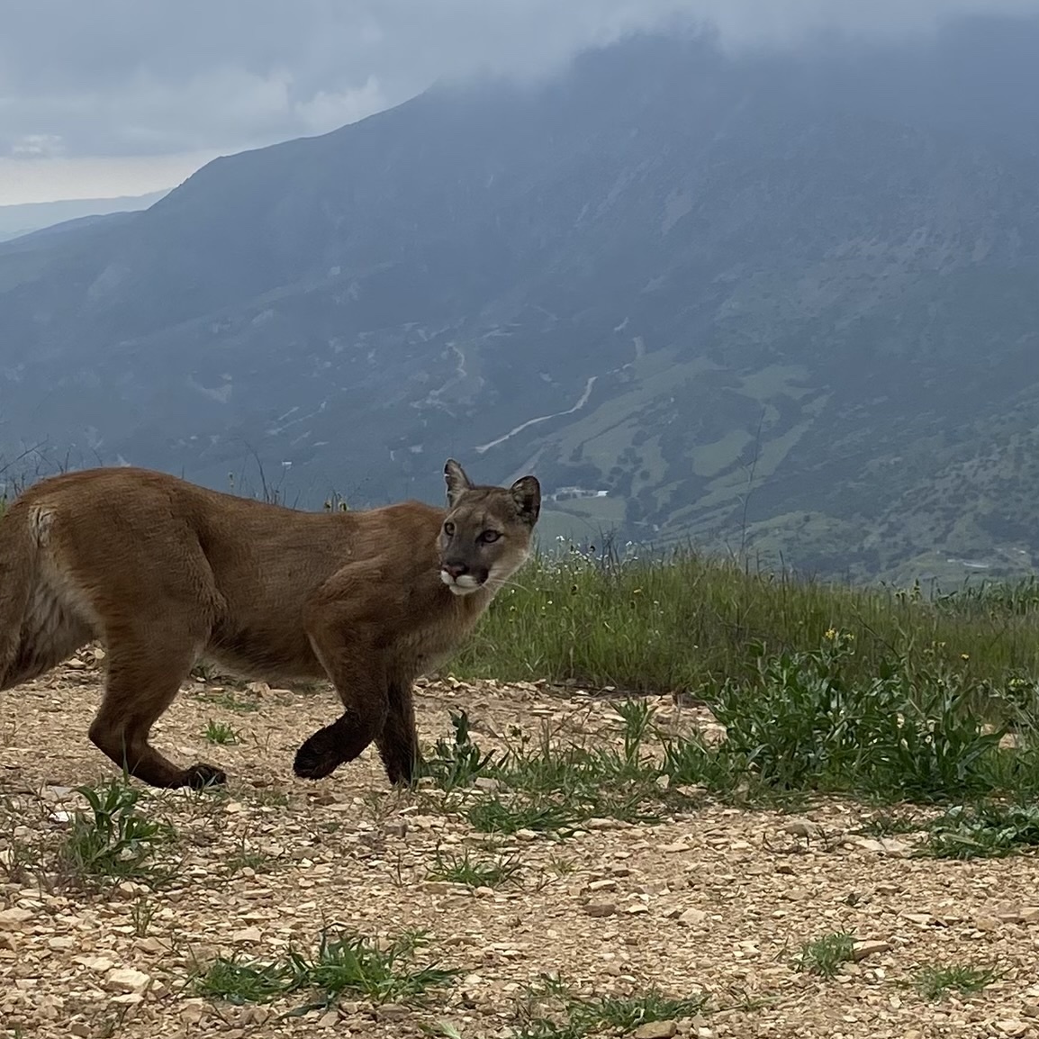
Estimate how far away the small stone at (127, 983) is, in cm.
375.4
